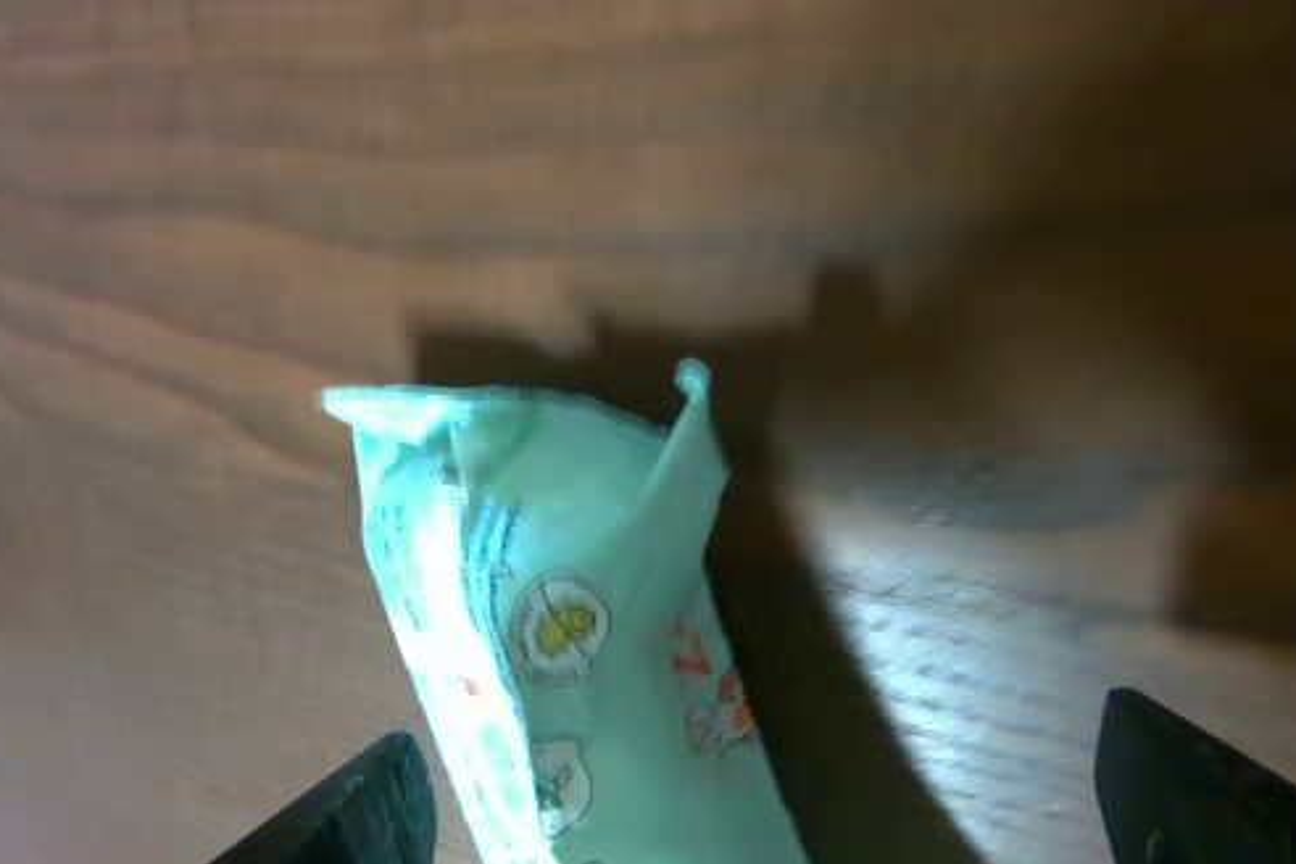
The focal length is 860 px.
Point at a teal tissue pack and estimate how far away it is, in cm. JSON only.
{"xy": [541, 501], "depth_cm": 10.0}
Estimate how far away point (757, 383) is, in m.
0.128
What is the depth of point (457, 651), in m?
0.102
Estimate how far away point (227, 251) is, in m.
0.168
